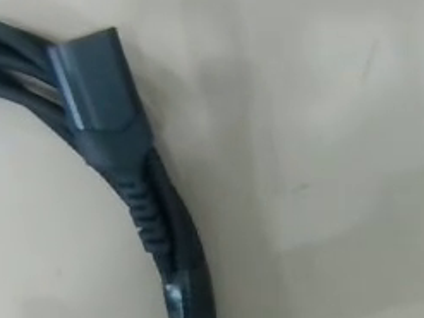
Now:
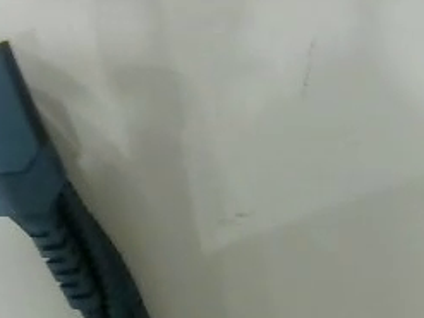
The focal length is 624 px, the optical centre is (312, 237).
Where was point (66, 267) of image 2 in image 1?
[145, 214]
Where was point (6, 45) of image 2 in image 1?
[113, 30]
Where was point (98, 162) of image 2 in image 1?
[179, 133]
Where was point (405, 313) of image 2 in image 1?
out of view
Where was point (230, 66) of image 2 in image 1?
[294, 59]
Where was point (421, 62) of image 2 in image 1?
out of view
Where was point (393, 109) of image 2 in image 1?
out of view
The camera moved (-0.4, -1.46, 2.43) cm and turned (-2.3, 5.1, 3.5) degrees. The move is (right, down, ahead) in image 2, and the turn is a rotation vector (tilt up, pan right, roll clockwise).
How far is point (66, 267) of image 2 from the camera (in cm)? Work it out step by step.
In image 1: (145, 214)
Lens distortion: too large to triangulate
Estimated depth ≈ 11.8 cm
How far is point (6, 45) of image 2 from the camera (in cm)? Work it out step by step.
In image 1: (113, 30)
Lens distortion: too large to triangulate
Estimated depth ≈ 10.0 cm
